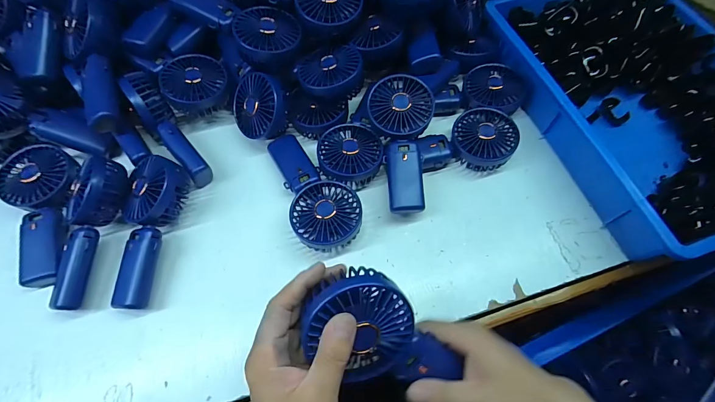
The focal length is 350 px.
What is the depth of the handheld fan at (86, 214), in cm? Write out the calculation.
Edge pixels: (111, 159), (53, 309)
Actual size ≈ 18.7 cm
Size in the image = √((111 - 53)² + (309 - 159)²) = 161 px
Distance = focal length · actual size / size in the image = 350 · 18.7 / 161 = 40.7 cm
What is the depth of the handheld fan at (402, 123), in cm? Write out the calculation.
Edge pixels: (400, 73), (400, 212)
Actual size ≈ 18.0 cm
Size in the image = 212 - 73 = 139 px
Distance = focal length · actual size / size in the image = 350 · 18.0 / 139 = 45.3 cm
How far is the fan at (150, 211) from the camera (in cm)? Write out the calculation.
Edge pixels: (164, 157), (134, 309)
Actual size ≈ 18.6 cm
Size in the image = √((164 - 134)² + (309 - 157)²) = 155 px
Distance = focal length · actual size / size in the image = 350 · 18.6 / 155 = 42.0 cm
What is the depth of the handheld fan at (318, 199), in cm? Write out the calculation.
Edge pixels: (292, 134), (328, 251)
Actual size ≈ 16.0 cm
Size in the image = √((328 - 292)² + (251 - 134)²) = 122 px
Distance = focal length · actual size / size in the image = 350 · 16.0 / 122 = 45.9 cm
